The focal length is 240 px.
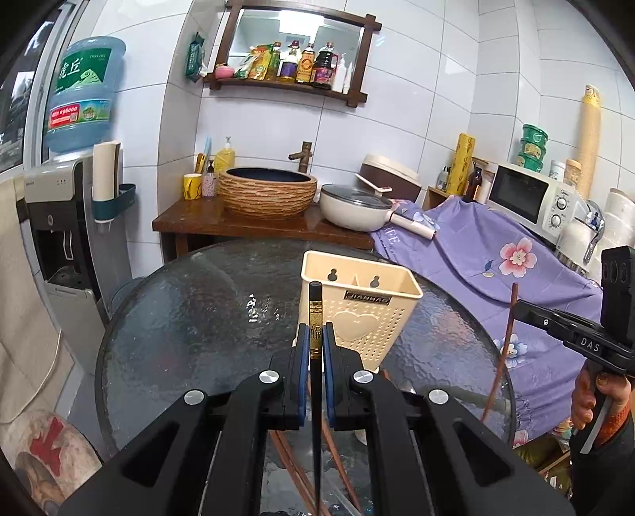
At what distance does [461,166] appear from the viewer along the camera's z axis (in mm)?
1055

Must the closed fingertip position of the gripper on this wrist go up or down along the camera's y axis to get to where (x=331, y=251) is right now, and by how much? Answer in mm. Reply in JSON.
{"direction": "up", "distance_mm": 81}

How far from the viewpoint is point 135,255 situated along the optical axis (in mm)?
795

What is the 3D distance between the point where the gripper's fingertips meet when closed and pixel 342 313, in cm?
15.1

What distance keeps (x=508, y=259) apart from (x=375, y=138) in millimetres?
865

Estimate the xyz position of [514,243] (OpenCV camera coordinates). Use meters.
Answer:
(0.763, -0.093, 0.714)

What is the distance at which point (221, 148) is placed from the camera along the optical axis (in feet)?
3.34

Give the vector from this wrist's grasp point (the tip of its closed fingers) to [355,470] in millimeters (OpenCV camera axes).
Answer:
(45, 201, 75)

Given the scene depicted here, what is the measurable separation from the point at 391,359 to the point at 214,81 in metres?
1.24

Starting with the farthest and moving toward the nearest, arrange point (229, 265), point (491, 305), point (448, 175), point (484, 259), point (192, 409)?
point (448, 175) → point (484, 259) → point (491, 305) → point (229, 265) → point (192, 409)

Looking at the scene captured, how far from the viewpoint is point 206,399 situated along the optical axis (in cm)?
6.5

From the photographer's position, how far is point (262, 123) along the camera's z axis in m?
1.00

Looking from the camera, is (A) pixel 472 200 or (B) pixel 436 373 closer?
(B) pixel 436 373

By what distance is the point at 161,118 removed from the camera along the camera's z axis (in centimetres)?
58.4

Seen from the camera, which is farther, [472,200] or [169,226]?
[472,200]

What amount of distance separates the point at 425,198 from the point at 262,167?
3.120 ft

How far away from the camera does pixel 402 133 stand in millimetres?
1116

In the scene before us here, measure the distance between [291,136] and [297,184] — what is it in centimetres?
44.8

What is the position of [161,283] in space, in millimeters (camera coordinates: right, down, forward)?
(-324, 35, 431)

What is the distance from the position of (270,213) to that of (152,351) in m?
0.61

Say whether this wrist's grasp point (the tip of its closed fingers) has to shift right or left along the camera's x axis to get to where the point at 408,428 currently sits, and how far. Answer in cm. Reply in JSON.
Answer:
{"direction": "right", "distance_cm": 2.5}

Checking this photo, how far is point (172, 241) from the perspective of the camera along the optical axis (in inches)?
33.97

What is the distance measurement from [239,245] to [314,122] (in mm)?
777

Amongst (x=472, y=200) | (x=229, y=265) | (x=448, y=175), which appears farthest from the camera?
(x=448, y=175)

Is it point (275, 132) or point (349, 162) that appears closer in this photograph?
point (275, 132)

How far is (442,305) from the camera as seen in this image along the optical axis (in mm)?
559

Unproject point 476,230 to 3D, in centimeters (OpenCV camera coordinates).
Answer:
(69.6, -16.0, 89.2)
